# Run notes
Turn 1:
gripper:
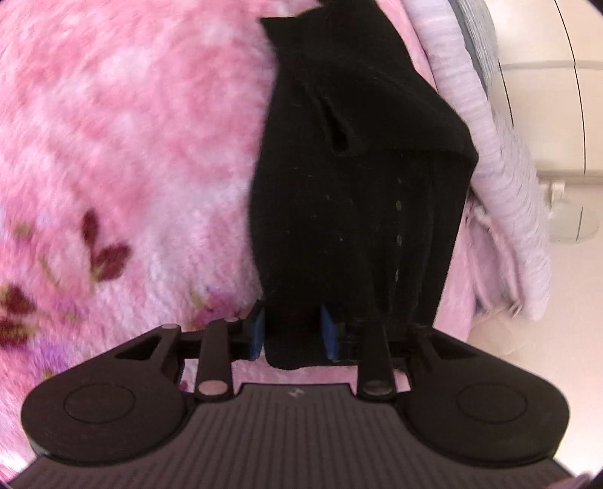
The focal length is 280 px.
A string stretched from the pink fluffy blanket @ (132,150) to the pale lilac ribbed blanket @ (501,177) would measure 731 mm.
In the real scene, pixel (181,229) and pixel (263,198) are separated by 44 mm, point to point.
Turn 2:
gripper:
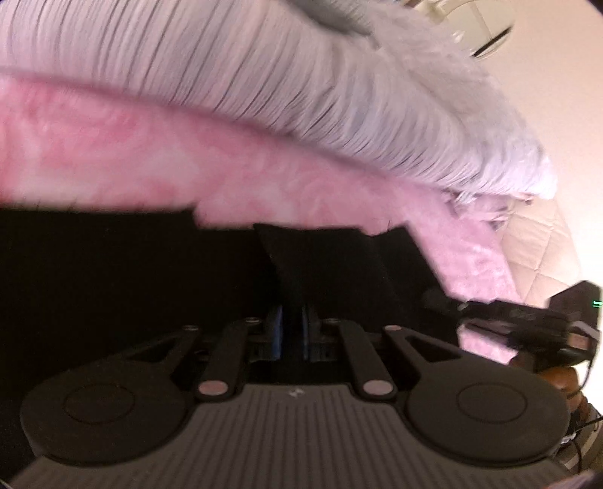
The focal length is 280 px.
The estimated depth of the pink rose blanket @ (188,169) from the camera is 169 mm.
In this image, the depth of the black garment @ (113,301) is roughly 107 mm.
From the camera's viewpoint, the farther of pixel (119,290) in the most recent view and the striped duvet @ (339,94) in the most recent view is the striped duvet @ (339,94) in the most recent view.
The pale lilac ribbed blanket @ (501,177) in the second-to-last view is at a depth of 542 mm.
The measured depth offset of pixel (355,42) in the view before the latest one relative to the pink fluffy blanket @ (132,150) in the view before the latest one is 53 mm.
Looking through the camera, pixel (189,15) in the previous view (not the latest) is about 103 mm away.
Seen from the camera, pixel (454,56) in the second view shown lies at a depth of 471 mm.
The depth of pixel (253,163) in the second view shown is 208 mm.
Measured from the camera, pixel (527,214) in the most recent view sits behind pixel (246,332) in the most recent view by 588 mm.
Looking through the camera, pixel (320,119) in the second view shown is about 229 mm away.
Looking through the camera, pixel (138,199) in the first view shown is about 99 mm away.
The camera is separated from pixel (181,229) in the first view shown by 114 mm.
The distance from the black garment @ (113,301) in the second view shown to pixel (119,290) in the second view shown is 6 mm.
